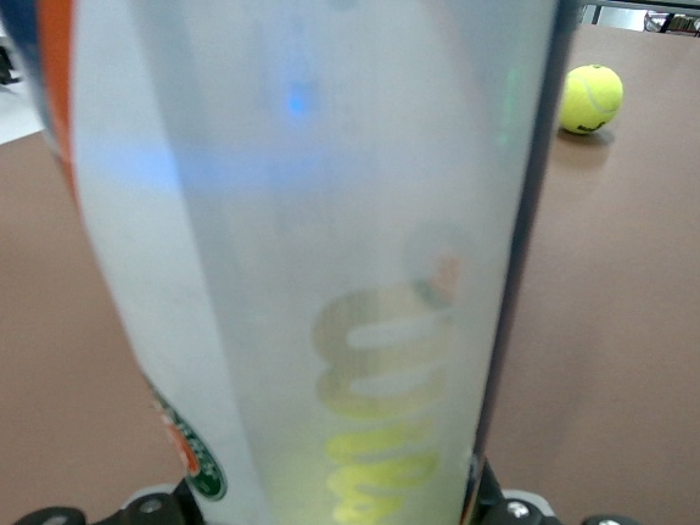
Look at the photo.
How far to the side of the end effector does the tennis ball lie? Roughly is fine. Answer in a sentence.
The side-to-side move that centers the gripper on the tennis ball is 9in to the right.
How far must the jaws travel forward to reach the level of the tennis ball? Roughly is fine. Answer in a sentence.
Counting only the direction the gripper points, the tennis ball is ahead of the jaw tips by 13in.
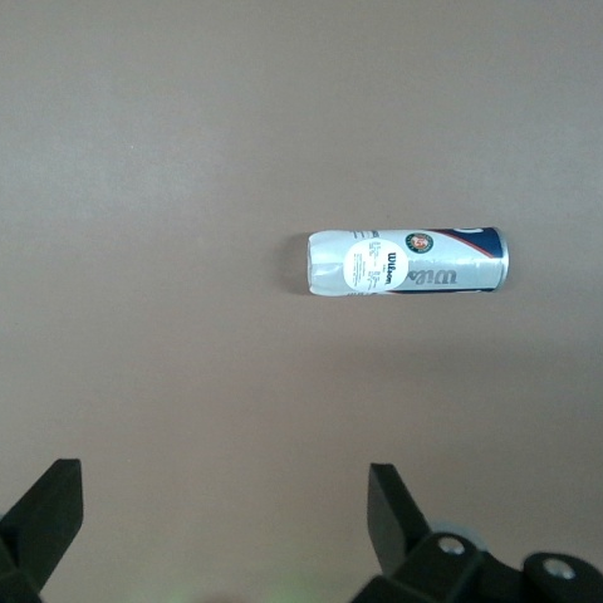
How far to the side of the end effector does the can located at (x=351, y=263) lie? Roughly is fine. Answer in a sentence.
The side-to-side move that centers the gripper on the can is 4in to the right.
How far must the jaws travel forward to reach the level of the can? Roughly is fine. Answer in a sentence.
Counting only the direction the gripper points, the can is ahead of the jaw tips by 15in.
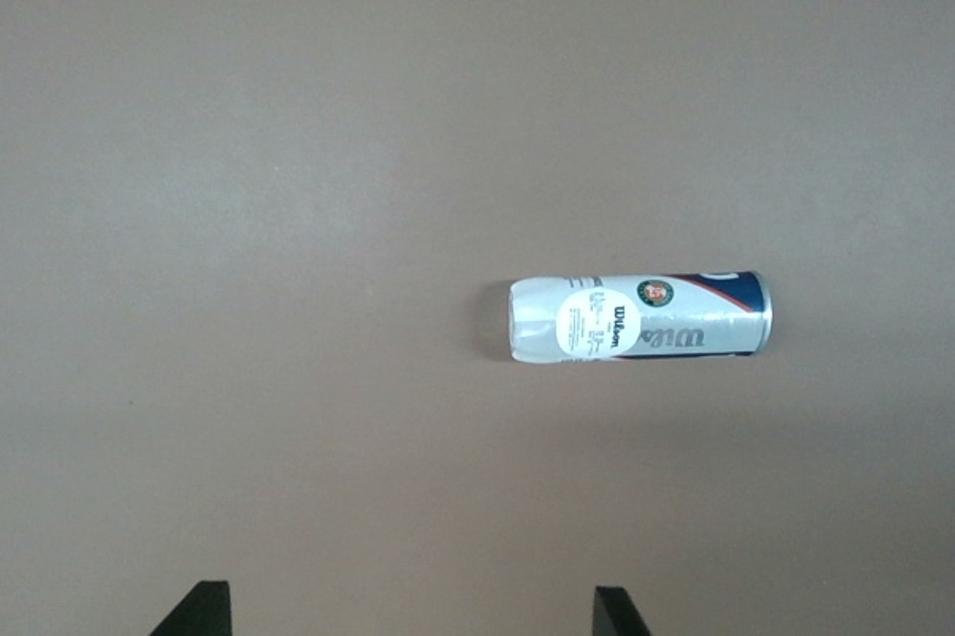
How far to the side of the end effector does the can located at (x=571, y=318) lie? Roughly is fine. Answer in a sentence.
The side-to-side move that centers the gripper on the can is 4in to the right.
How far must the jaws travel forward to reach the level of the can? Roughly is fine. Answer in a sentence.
Counting only the direction the gripper points, the can is ahead of the jaw tips by 14in.
